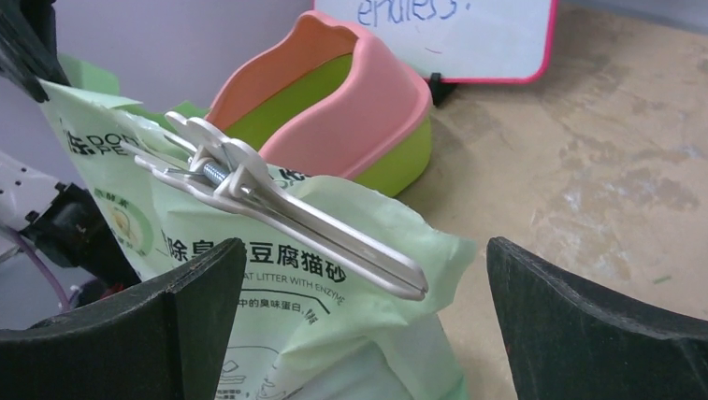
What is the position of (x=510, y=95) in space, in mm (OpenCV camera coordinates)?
(191, -127, 488)

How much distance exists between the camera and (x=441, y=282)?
144 mm

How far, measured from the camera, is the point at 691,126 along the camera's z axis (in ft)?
1.144

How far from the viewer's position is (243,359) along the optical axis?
19.8 cm

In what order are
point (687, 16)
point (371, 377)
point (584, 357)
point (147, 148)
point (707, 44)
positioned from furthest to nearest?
point (687, 16) → point (707, 44) → point (371, 377) → point (147, 148) → point (584, 357)

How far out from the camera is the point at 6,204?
466 mm

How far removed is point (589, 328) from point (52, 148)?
91.7cm

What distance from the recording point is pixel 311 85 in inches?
22.68

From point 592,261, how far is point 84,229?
0.562 m

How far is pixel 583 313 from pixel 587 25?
22.12 inches

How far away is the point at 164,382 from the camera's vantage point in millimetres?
92

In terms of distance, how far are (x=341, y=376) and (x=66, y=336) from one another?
16.3cm

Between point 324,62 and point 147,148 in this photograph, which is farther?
point 324,62

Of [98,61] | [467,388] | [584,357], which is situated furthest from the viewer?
[98,61]

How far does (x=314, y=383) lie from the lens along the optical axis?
20.4 centimetres

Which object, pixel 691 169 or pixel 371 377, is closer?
pixel 371 377

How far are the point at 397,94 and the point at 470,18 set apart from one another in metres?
0.181

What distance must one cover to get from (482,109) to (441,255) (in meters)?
0.397

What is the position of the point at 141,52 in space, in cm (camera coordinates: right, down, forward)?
(-37.0, -25.7, 72.0)

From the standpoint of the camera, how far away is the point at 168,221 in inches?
7.22

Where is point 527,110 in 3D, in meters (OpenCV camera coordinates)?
(0.199, -0.102, 0.458)

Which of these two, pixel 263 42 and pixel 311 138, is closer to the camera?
pixel 311 138

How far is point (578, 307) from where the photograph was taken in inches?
3.23
